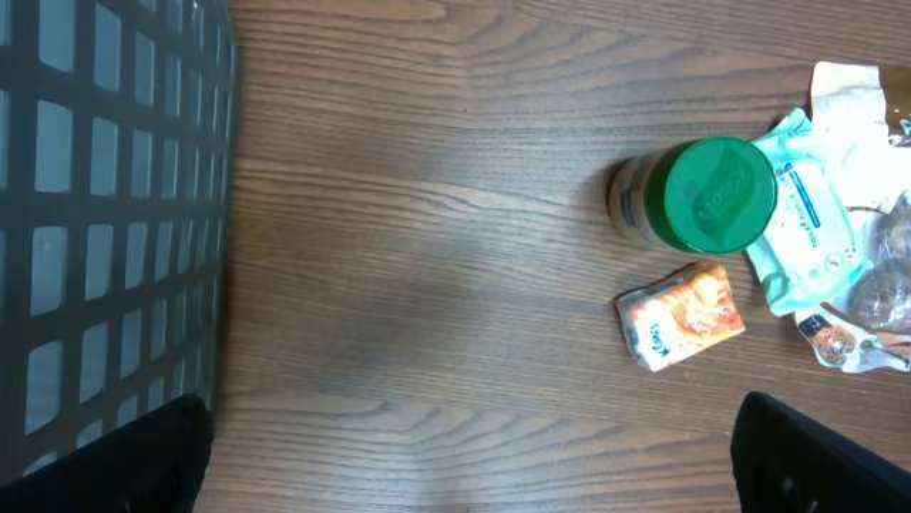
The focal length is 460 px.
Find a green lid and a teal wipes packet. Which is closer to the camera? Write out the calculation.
Green lid: at (713, 185), depth ≈ 23.8 cm
Teal wipes packet: at (812, 264), depth ≈ 31.7 cm
Depths: 23.8 < 31.7
Closer to the camera: green lid
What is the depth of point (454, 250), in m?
0.333
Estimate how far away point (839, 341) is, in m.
0.336
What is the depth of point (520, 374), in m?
0.343
